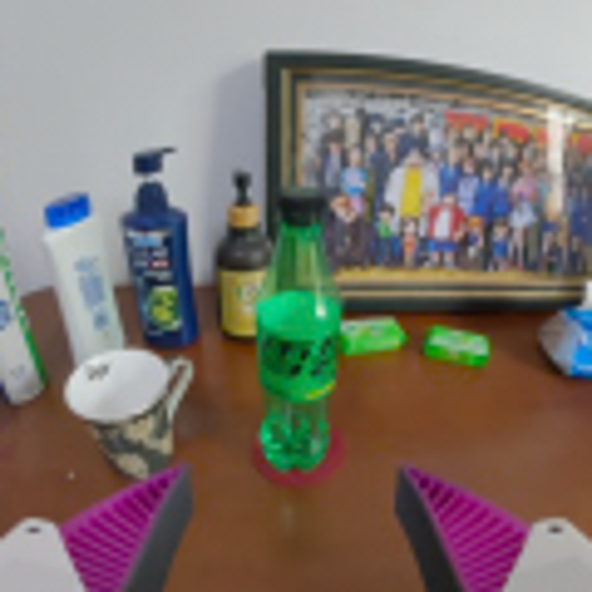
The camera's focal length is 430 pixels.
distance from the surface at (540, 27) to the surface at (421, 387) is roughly twenty-three inches
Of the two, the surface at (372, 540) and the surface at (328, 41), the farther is the surface at (328, 41).
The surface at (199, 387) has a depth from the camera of nineteen inches.
